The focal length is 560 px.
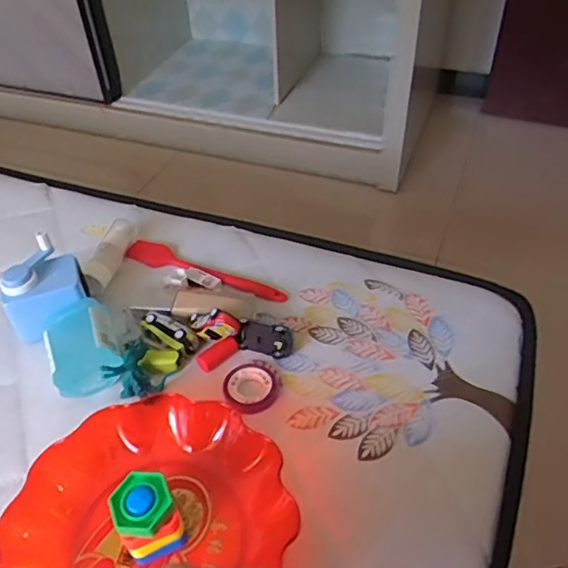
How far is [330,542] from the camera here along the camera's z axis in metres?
0.436

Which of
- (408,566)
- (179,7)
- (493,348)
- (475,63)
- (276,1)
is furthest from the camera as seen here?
(179,7)

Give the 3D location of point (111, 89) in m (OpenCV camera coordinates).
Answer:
(-0.460, -0.518, 1.468)

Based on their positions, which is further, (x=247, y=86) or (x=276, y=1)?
(x=247, y=86)

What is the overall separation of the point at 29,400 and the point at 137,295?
5.82 inches

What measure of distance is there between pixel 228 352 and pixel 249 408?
0.226ft

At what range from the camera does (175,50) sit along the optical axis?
1.723 meters

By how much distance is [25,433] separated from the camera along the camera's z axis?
0.497 m

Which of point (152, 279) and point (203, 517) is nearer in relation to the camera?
point (203, 517)

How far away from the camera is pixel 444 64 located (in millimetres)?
1551

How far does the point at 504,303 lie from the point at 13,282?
490mm

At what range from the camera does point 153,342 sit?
55.1 cm

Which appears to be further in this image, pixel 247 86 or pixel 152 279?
pixel 247 86

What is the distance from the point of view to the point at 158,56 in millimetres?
1703

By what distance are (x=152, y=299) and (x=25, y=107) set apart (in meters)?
1.306

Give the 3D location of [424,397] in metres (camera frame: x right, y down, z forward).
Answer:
(0.123, 0.100, 0.509)

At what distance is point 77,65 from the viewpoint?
1.441 meters

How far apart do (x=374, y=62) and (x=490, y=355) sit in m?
1.266

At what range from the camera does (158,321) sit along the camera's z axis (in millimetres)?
552

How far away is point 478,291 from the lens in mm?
601

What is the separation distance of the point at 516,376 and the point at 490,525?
146 mm

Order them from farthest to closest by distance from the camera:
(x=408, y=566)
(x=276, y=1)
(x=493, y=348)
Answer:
(x=276, y=1), (x=493, y=348), (x=408, y=566)

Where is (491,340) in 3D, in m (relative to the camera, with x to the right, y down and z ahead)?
(0.200, 0.054, 0.555)
